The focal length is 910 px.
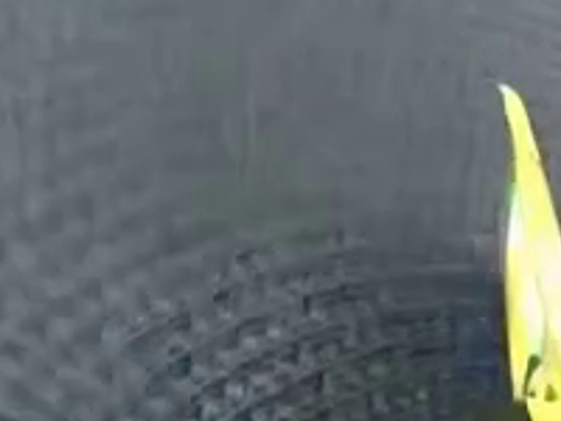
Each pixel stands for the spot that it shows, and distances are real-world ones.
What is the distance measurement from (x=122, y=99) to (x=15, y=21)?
0.68 inches

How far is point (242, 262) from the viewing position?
132 millimetres

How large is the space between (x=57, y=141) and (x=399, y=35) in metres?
0.061

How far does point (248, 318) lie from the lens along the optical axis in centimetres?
12.8

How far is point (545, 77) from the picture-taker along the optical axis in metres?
0.167

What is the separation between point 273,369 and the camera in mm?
127

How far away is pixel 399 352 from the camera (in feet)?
0.439

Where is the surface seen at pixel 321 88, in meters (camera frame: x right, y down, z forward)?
(0.007, -0.019, 0.149)

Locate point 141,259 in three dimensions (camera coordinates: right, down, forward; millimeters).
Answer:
(-18, 7, 127)

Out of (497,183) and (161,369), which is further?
(497,183)

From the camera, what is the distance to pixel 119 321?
12.3 centimetres

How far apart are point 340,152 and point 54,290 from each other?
48 mm

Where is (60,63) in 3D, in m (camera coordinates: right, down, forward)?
(-0.029, -0.020, 0.137)

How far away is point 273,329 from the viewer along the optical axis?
0.129 m

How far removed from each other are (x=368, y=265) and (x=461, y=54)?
0.155 ft

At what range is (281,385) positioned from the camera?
12.6 centimetres

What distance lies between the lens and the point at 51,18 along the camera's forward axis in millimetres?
139

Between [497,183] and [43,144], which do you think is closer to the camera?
[43,144]

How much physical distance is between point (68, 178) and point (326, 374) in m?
0.043

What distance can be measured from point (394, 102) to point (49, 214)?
0.058 metres

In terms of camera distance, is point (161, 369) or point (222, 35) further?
point (222, 35)
